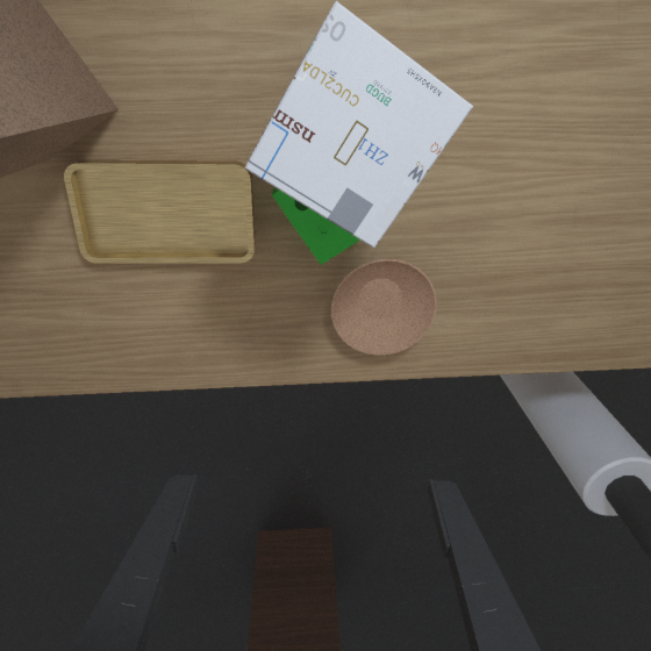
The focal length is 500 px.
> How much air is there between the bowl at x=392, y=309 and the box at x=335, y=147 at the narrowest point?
approximately 7 centimetres
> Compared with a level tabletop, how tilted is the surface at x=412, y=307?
approximately 39°
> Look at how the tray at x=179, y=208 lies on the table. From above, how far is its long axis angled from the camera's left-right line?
approximately 1°
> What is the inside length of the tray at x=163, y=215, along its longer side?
approximately 13 centimetres
